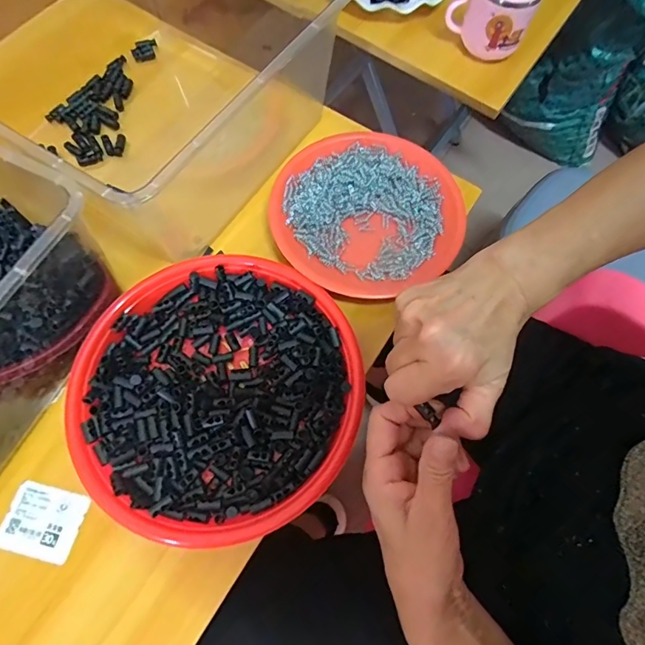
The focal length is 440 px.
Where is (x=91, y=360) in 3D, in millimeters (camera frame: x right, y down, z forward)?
(-196, 31, 392)

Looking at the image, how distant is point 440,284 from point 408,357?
53mm

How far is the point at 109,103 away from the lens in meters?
0.508

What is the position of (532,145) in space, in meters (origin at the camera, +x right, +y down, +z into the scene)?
(0.542, -0.458, 1.089)

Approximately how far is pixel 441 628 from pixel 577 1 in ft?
2.620

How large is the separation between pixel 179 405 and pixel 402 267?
24.2cm

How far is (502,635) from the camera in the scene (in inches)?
11.54

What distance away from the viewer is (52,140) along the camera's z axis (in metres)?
0.495

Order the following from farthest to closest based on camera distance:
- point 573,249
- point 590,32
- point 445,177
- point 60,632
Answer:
point 590,32
point 445,177
point 60,632
point 573,249

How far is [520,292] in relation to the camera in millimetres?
277

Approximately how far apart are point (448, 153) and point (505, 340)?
0.997m

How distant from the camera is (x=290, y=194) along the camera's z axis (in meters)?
0.452

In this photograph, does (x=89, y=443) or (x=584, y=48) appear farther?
(x=584, y=48)

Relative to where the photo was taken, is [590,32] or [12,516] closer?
[12,516]

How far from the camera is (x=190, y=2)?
59.1cm

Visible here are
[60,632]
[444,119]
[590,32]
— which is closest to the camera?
[60,632]

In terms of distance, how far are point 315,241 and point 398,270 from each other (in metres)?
0.089

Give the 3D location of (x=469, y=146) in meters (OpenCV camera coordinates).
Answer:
(0.388, -0.462, 1.119)

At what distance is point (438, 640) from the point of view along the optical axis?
27.0cm

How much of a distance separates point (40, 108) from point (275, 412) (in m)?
0.483

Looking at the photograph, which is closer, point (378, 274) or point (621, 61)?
point (378, 274)

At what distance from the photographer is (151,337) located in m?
0.414

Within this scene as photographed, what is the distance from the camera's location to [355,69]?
2.757 ft
